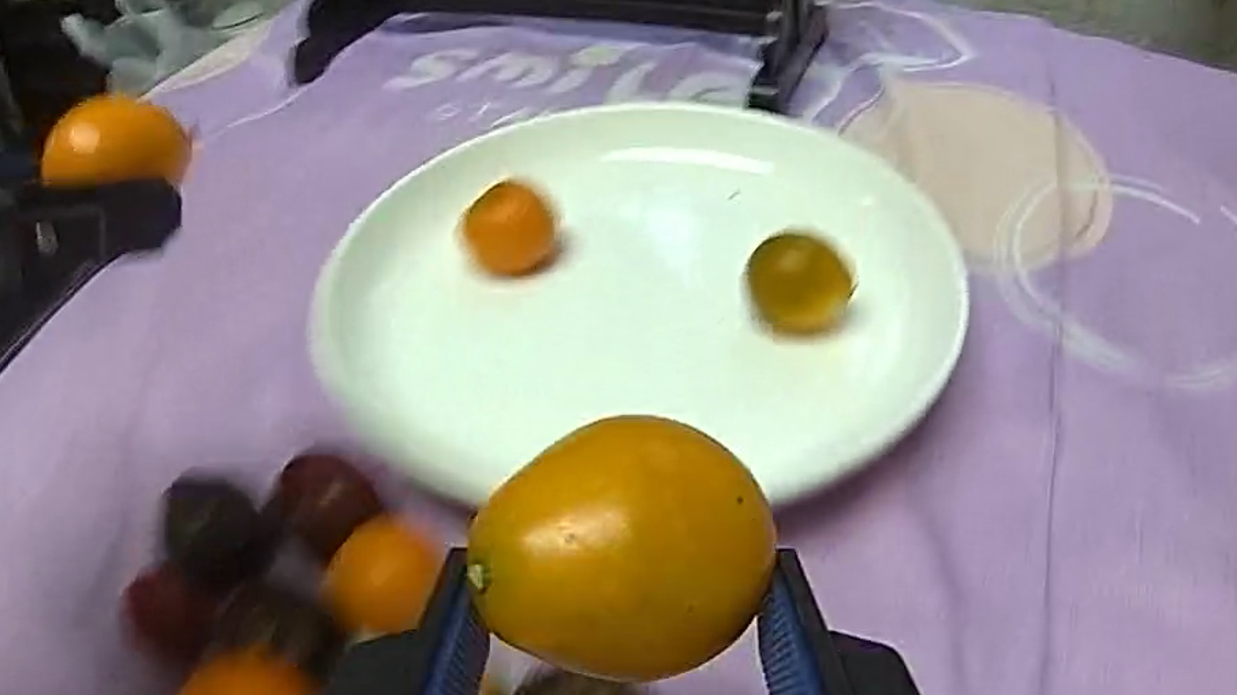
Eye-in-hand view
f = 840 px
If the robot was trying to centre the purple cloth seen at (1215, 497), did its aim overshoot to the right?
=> no
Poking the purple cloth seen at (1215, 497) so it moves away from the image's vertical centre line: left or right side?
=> left
